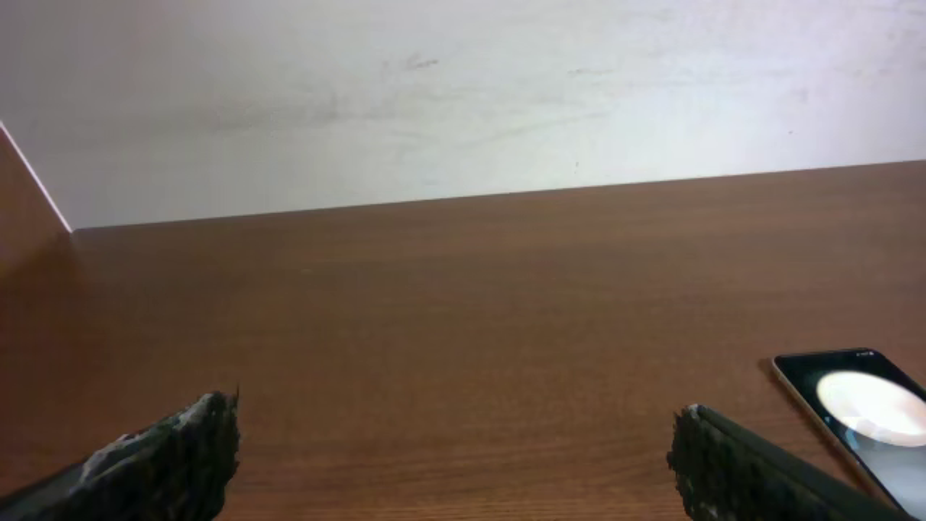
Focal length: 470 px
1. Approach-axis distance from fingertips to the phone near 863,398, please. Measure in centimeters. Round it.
Estimated 15 cm.
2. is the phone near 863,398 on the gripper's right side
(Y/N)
Y
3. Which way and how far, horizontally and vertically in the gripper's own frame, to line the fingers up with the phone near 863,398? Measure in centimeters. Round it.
Move the gripper 25 cm right and 13 cm down.
